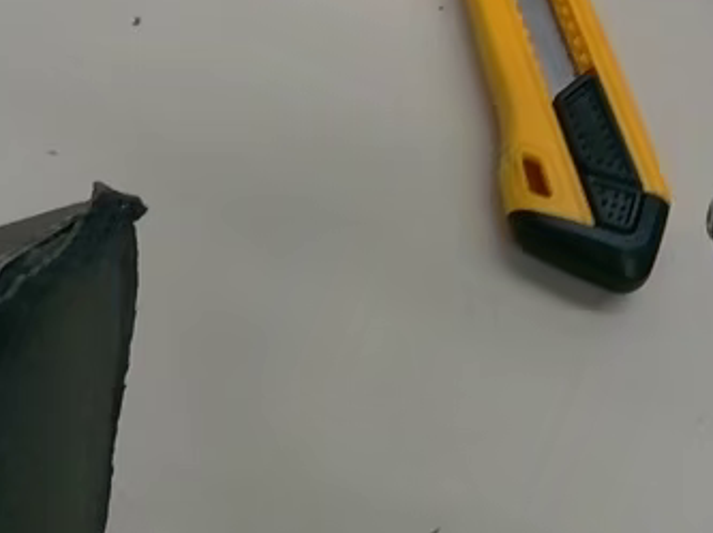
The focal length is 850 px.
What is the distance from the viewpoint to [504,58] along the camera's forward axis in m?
0.188

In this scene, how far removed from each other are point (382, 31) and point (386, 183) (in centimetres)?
4.3

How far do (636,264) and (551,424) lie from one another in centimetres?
3.7

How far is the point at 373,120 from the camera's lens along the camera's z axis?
187mm

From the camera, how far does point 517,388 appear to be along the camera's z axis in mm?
158

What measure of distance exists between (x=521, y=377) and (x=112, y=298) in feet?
0.297

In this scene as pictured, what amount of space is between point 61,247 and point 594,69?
0.143 m

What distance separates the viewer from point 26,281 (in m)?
0.069

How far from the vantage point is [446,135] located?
0.184m

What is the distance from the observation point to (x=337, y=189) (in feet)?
0.590

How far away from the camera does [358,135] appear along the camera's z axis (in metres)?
0.185

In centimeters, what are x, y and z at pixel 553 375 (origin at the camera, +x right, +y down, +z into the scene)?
(3.7, 2.0, 15.9)

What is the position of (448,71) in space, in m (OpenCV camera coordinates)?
(0.021, -0.045, 0.192)

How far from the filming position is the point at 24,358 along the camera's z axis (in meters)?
0.066

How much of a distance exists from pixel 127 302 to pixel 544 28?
0.134 m

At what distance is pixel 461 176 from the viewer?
0.179 meters

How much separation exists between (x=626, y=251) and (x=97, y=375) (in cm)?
11.4

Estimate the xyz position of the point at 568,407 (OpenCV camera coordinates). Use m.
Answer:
(0.039, 0.026, 0.155)
